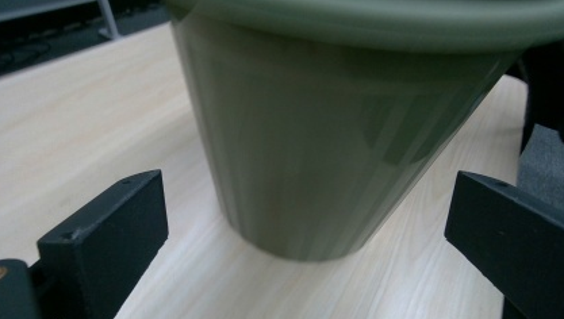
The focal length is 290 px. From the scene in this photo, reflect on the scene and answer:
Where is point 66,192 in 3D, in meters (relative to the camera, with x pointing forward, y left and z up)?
(0.267, 0.199, -0.031)

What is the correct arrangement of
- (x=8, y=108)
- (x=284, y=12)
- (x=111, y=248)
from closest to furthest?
(x=111, y=248), (x=284, y=12), (x=8, y=108)

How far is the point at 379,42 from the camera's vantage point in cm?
9.7

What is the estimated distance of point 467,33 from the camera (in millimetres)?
97

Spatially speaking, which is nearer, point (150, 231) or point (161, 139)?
point (150, 231)

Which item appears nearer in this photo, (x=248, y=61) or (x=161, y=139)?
(x=248, y=61)

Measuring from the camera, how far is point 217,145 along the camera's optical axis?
0.171 meters

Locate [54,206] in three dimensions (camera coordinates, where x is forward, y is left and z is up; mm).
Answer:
(256, 201, -41)

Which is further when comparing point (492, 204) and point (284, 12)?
point (284, 12)

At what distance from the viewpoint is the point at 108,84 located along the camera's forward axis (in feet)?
1.301

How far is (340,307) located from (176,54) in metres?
0.431

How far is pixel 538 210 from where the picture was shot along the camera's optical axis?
0.063 metres

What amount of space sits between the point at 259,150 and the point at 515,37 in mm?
112

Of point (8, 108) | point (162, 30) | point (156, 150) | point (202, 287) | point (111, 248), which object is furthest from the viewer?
point (162, 30)

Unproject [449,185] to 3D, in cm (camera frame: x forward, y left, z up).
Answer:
(31.0, -17.7, -2.8)

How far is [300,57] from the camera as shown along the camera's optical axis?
4.19 inches

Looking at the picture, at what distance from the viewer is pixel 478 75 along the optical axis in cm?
11.4

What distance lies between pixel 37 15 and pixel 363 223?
2516mm

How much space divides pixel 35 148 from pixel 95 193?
0.334ft

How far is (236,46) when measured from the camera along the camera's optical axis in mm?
112

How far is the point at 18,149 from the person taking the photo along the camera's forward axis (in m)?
0.300

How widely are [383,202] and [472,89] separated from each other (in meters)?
0.081

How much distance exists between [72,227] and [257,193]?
0.127 metres
